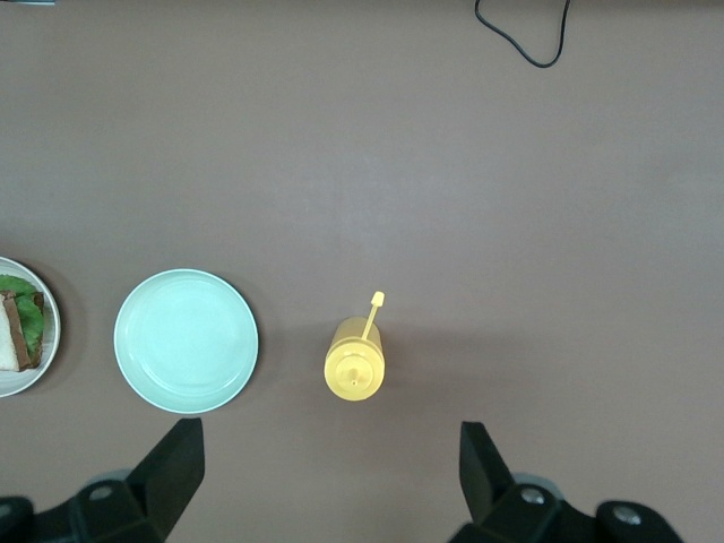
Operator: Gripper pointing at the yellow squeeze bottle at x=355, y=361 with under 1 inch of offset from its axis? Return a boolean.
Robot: false
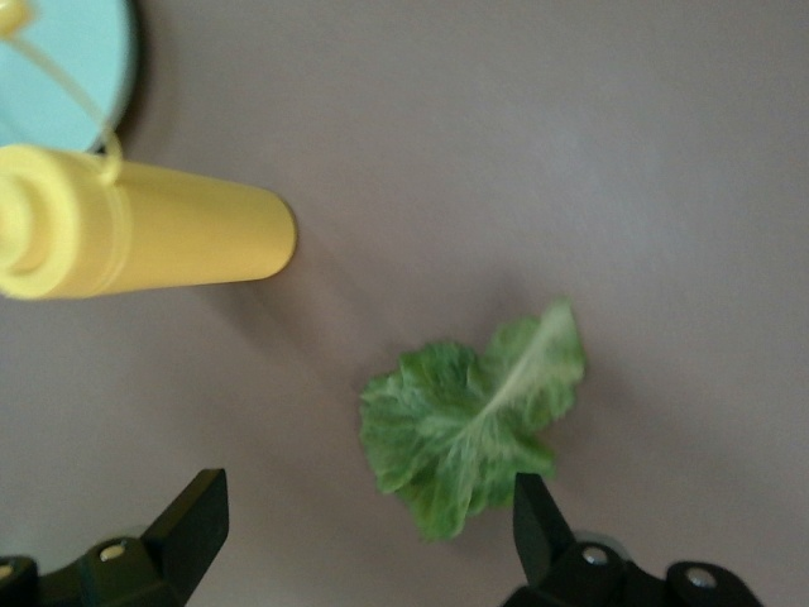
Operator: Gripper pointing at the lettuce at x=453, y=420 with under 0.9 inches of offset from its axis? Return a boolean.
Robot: false
